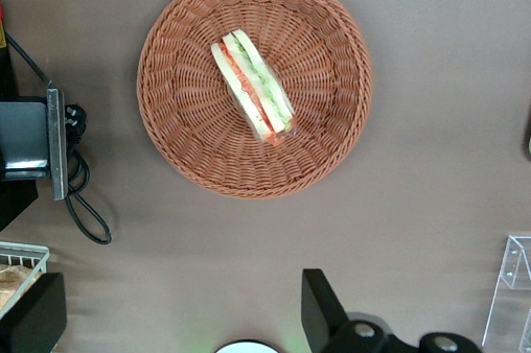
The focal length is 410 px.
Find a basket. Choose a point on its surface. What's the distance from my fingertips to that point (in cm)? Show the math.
Where the fingertips would meet: at (207, 269), depth ≈ 16.3 cm
Basket: at (303, 32), depth ≈ 51.7 cm
Ahead = object depth − fingertip depth = 51.7 − 16.3 = 35.4 cm
Right of the fingertips ≈ 9.6 cm
Down from the fingertips ≈ -18.9 cm
Distance = √(ahead² + right² + down²) = √(35.4² + 9.6² + (-18.9)²) = 41.3 cm
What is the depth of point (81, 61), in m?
0.562
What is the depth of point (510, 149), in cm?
57.3
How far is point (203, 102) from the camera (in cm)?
55.9
